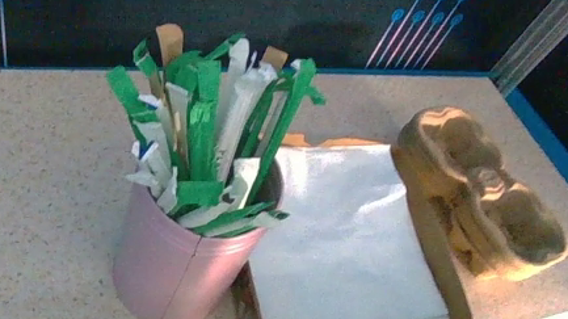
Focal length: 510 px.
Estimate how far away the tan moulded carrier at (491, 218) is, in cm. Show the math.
True span: about 20.7 cm
Opposite edges: (412, 120), (535, 273)
Apparent span = sqrt((535 - 412)^2 + (273 - 120)^2) = 196 px
Depth = focal length * true span / apparent span = 510 * 20.7 / 196 = 53.9 cm
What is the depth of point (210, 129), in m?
0.293
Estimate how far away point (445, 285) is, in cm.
50.5
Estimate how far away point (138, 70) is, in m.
0.645
